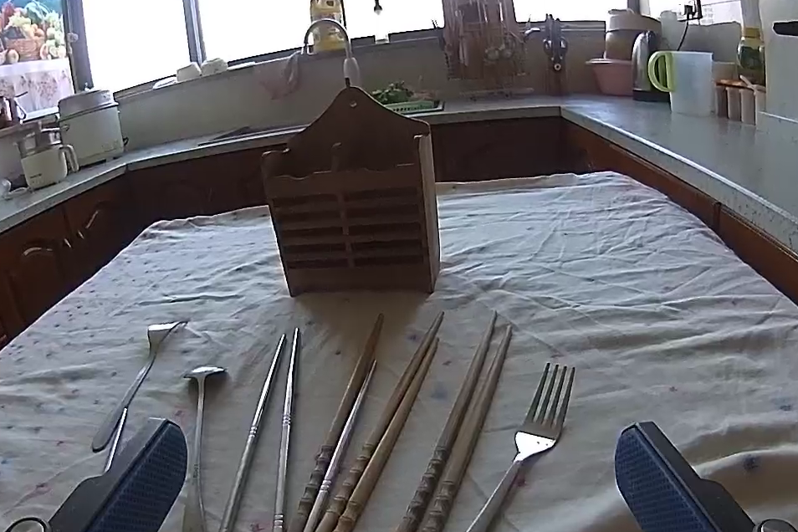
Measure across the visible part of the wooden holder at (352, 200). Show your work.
Actual size ≈ 19.2 cm
Opposite edges: (345, 89), (354, 289)
Size in pixels = √((354 - 345)² + (289 - 89)²) = 200 px
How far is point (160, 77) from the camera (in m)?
2.147
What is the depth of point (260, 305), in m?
0.474
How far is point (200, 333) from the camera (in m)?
0.432
